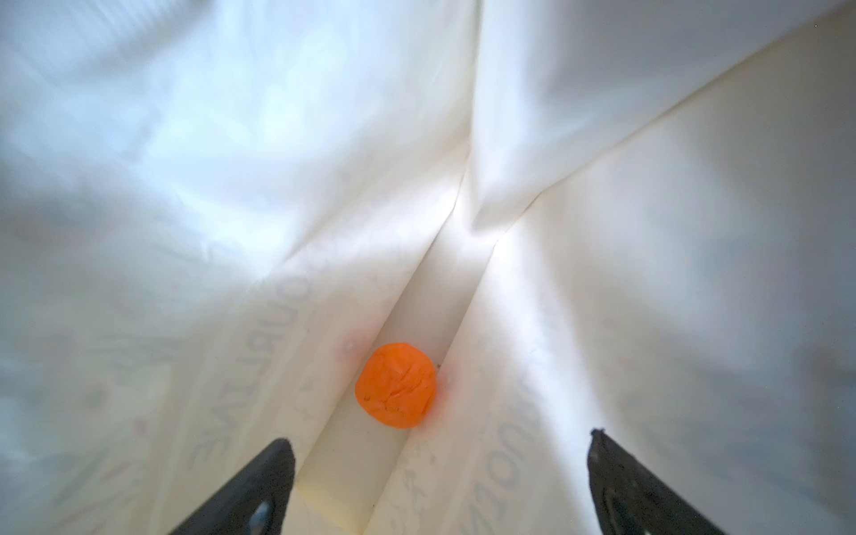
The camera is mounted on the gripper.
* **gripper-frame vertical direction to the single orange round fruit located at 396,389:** down
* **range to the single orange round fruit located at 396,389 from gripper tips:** 162 mm
